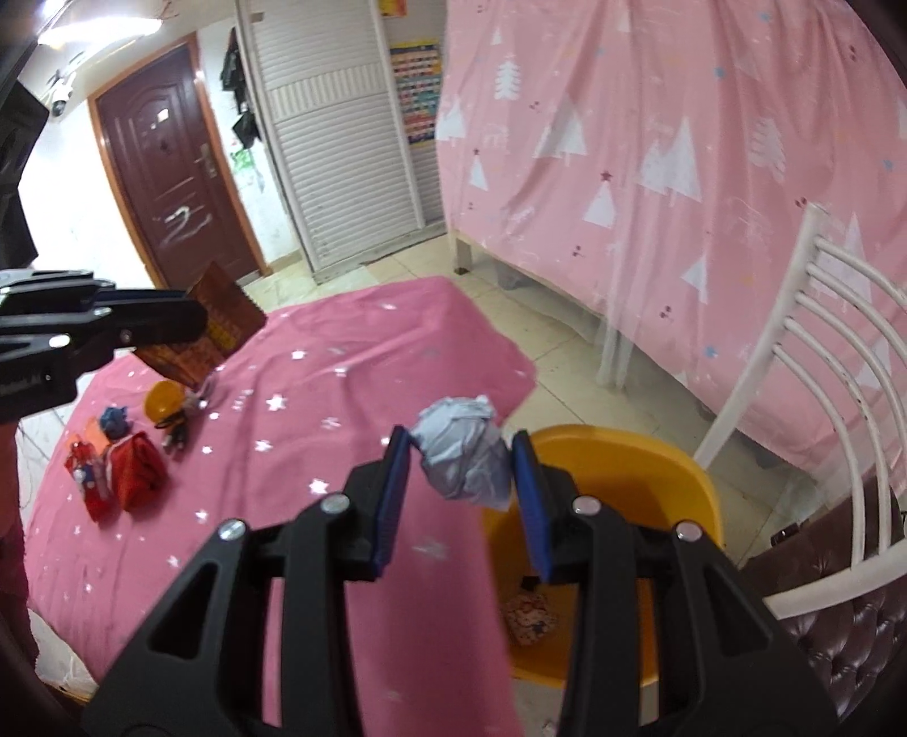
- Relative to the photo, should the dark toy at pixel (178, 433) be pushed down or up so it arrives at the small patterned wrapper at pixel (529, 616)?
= down
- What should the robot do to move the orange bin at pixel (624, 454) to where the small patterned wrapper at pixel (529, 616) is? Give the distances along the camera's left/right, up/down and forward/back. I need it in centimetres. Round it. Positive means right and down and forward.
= (-7, 22, 4)
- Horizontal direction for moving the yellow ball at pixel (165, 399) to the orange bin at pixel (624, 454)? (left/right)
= right
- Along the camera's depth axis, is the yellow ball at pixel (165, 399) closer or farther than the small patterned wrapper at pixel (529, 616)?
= closer
